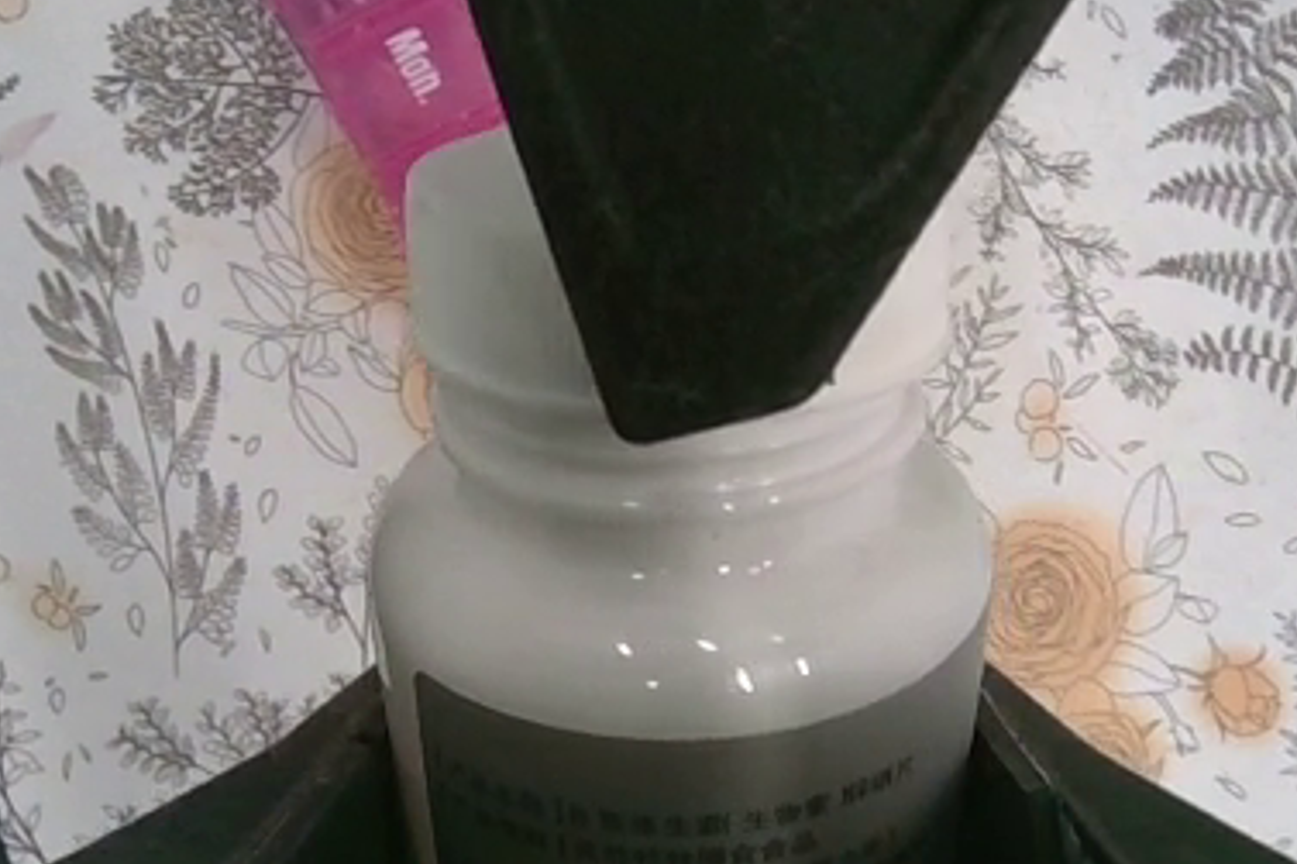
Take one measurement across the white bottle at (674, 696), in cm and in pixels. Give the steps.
Actual span: about 4.6 cm
Edge pixels: (383, 669), (972, 725)
Span in pixels = sqrt((972 - 383)^2 + (725 - 669)^2) = 592 px
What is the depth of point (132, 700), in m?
0.288
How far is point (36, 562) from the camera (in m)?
0.285
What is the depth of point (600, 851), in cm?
9.7
